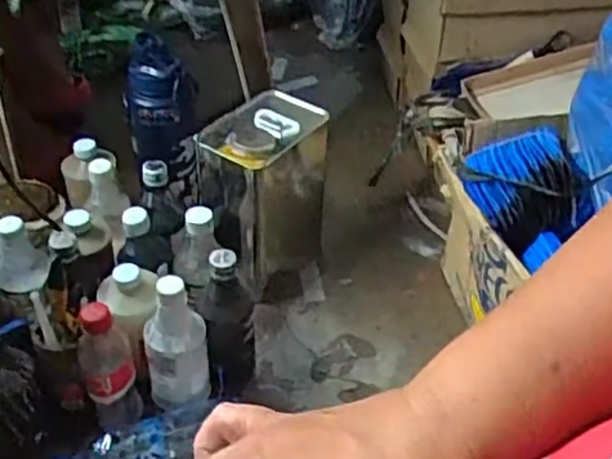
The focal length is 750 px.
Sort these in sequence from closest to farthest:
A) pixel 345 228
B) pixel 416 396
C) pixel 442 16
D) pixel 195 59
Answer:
pixel 416 396 < pixel 442 16 < pixel 345 228 < pixel 195 59

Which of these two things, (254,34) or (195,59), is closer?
(254,34)

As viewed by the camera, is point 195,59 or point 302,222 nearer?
point 302,222

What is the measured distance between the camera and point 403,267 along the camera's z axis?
41.75 inches

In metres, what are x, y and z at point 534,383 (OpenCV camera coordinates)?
(0.086, 0.058, 0.284)

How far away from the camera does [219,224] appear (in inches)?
40.09

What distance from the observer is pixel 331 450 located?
282mm

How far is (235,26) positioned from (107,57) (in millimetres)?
532

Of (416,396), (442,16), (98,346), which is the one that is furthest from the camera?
(442,16)

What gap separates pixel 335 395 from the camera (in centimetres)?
90.7

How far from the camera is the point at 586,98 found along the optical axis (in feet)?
2.742

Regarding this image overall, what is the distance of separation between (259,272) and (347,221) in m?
0.223

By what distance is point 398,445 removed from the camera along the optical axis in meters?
0.279

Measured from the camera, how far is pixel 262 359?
94.7 cm

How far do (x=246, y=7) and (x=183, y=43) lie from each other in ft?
1.931

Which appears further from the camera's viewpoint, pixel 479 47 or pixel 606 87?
pixel 479 47

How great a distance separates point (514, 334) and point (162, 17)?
1422 mm

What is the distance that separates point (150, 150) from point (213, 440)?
0.715 metres

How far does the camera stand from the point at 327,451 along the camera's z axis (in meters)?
0.282

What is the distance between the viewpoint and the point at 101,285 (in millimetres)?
860

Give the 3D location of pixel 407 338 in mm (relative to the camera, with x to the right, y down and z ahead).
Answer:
(133, 143, 982)

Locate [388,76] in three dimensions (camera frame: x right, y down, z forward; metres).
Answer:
(0.155, -0.287, 1.411)

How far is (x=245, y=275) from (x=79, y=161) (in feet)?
0.902
